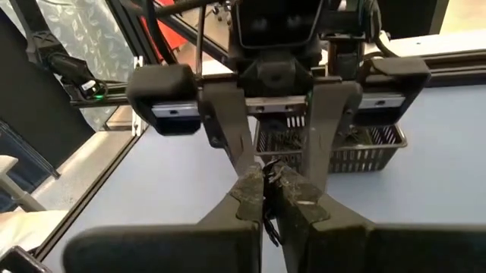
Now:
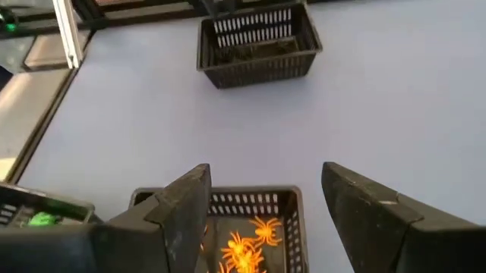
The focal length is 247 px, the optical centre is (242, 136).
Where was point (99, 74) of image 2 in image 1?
[156, 144]
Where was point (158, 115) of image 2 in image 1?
[204, 196]
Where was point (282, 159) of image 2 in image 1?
out of view
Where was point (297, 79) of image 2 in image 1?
[370, 173]
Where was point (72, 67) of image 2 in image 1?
[134, 134]
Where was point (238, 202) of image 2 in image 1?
out of view
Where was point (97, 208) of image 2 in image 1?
out of view
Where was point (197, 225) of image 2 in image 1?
on the gripper
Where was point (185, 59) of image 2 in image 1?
hidden
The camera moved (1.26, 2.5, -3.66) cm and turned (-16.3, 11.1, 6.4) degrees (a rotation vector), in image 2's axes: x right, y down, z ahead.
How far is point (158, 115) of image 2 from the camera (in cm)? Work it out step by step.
In image 1: (204, 196)
Lens distortion: small
Without the rotation = (204, 196) rotated by (16.3, -11.1, -6.4) degrees = (158, 132)
Shift in y = 132 - 115 = 17 px
Pixels from centre = 132 - 136 = -4 px
Depth = (focal length × move down - pixels from centre × move ahead) / shift = (247 × 2.5 - (-4) × (-3.66)) / 17 = (617.5 - 14.64) / 17 = 602.86 / 17 = 35.5 cm
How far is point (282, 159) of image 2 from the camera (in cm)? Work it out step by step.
In image 1: out of view, so can't triangulate
Depth ≈ 28.3 cm
